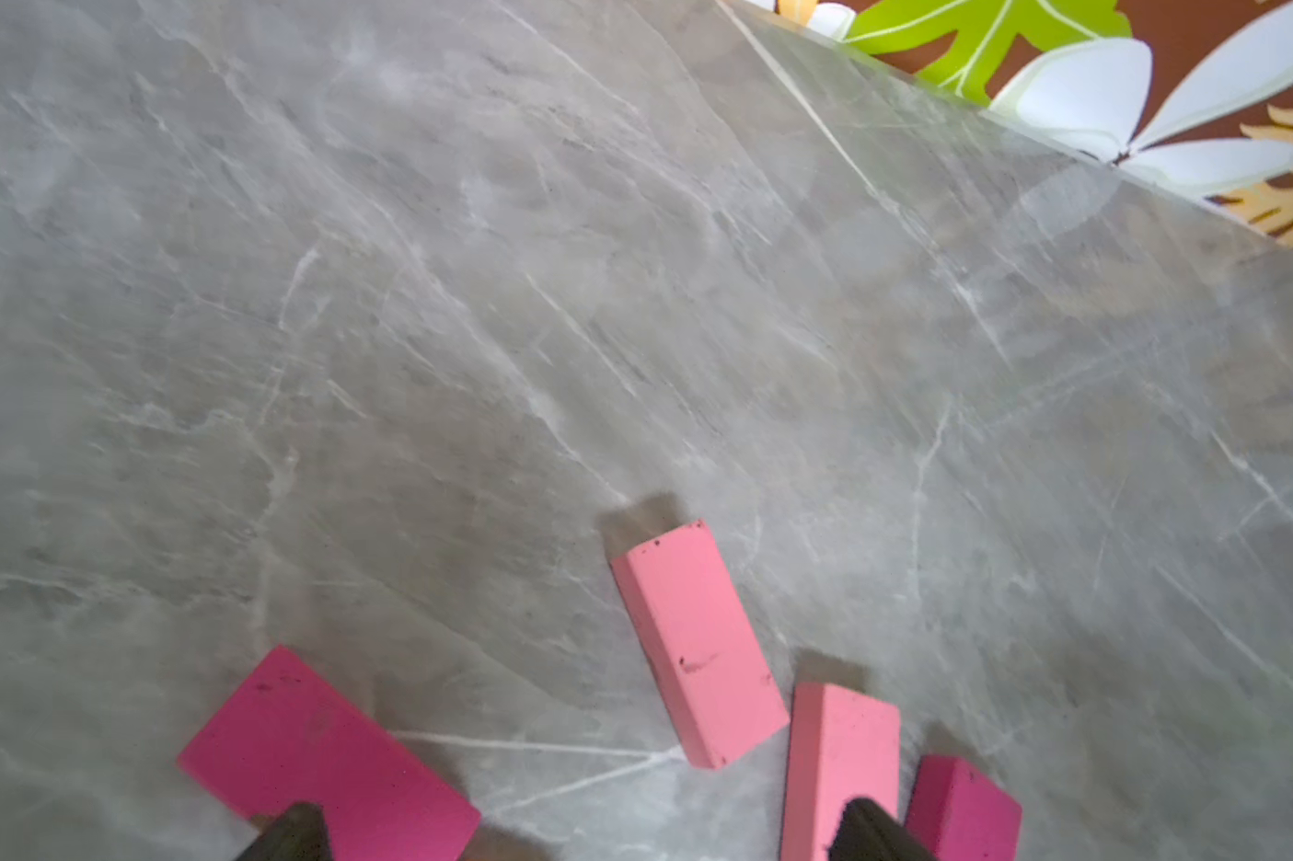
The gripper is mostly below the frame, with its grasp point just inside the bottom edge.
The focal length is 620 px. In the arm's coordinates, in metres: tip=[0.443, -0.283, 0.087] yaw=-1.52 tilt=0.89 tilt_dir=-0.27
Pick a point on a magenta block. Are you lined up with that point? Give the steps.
Magenta block: at (330, 786)
Going straight down, the gripper lands at: (476, 799)
Offset right in the picture ~ -0.036 m
Offset up in the picture ~ 0.004 m
Picture right, in the arm's axes = (cos(yaw), sin(yaw)) = (cos(-1.52), sin(-1.52)) = (0.051, -0.999)
Picture up, in the arm's axes = (-sin(yaw), cos(yaw)) = (0.999, 0.051)
Move = offset right * picture right + offset up * picture up = -0.036 * (0.051, -0.999) + 0.004 * (0.999, 0.051) = (0.002, 0.036) m
Goal = tip + move = (0.443, -0.283) + (0.002, 0.036) = (0.445, -0.247) m
Length of the move = sqrt(0.002**2 + 0.036**2) = 0.036 m
Lined up (within 0.02 m)? 0.036 >= 0.02, so no
